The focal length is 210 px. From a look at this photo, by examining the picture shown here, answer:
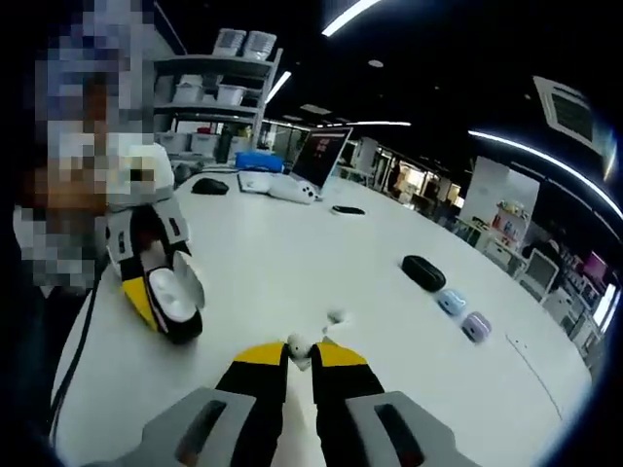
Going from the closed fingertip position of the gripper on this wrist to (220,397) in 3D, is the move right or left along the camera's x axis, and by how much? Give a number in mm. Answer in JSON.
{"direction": "left", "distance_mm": 39}

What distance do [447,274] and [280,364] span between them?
43.2 cm

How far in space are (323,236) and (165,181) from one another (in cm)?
29.0

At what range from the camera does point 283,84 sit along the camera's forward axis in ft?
11.720

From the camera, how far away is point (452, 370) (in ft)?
0.487

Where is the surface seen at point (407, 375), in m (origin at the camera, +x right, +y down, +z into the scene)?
(0.096, 0.120, 0.146)

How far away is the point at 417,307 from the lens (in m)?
0.244

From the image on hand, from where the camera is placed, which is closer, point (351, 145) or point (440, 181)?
point (440, 181)

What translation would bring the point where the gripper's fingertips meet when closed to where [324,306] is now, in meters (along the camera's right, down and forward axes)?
(0.011, 0.011, 0.088)

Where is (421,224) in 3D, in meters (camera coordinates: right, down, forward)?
(0.516, -0.095, 0.794)

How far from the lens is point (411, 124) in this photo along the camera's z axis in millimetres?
3773

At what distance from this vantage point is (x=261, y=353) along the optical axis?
9.0cm

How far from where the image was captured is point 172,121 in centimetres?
228.4

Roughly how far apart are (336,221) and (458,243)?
60.0 centimetres

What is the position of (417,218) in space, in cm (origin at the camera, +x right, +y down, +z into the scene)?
(54.8, -13.4, 88.8)

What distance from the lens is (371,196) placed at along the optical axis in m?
1.110

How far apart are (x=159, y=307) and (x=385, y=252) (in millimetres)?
386

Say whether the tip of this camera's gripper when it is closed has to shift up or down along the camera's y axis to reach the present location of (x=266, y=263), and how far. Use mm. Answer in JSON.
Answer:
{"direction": "up", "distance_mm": 33}

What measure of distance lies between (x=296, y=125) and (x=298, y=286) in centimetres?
655.9

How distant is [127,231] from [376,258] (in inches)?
14.60

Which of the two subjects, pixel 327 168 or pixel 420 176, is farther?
pixel 420 176

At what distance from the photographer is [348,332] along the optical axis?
7.39 inches

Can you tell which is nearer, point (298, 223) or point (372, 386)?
point (372, 386)

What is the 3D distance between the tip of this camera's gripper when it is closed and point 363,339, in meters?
0.081

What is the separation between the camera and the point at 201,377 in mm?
111

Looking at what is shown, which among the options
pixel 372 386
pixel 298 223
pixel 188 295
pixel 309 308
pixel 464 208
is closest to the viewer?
pixel 372 386

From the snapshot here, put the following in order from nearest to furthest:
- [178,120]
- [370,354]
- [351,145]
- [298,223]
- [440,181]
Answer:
[370,354], [298,223], [178,120], [440,181], [351,145]
